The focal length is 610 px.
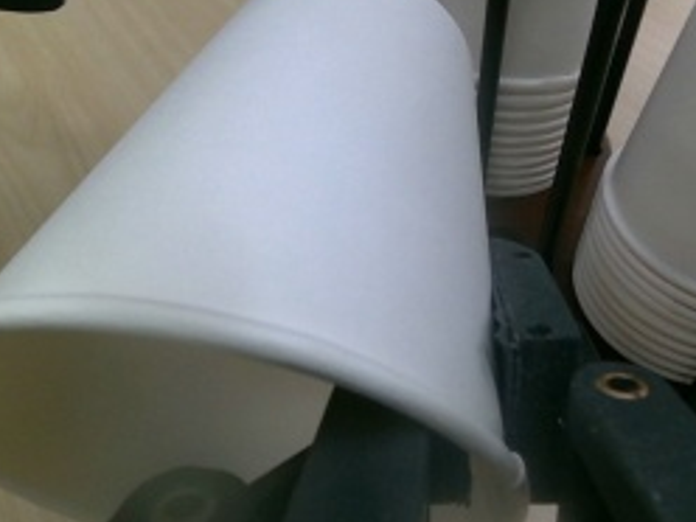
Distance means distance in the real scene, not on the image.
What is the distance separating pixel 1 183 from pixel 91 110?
0.181ft

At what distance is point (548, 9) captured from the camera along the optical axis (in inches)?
7.13

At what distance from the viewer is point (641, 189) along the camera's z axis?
15.9 centimetres

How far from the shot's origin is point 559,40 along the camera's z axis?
0.622 ft

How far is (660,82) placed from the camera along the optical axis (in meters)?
0.151

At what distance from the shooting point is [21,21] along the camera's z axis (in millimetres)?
361

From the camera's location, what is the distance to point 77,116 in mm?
300

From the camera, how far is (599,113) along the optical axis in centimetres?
23.3

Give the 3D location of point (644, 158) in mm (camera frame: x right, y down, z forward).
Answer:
(80, -28, 157)

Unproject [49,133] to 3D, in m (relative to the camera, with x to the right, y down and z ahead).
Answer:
(-0.135, -0.059, 0.293)

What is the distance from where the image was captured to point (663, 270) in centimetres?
15.7

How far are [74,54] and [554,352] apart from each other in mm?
334

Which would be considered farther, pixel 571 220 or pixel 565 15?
pixel 571 220

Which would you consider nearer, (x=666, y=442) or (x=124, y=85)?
(x=666, y=442)

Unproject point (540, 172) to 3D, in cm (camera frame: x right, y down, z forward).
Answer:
(7.5, -3.4, 22.9)

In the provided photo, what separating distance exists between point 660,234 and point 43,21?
13.78 inches

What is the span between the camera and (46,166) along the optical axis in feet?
0.910

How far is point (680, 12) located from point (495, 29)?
0.248 metres

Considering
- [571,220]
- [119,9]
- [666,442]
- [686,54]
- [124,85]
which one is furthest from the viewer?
[119,9]

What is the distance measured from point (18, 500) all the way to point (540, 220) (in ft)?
0.631

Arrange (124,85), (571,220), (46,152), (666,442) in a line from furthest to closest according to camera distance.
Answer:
(124,85), (46,152), (571,220), (666,442)

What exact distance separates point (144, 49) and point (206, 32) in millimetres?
34

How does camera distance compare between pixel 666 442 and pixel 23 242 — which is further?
pixel 23 242
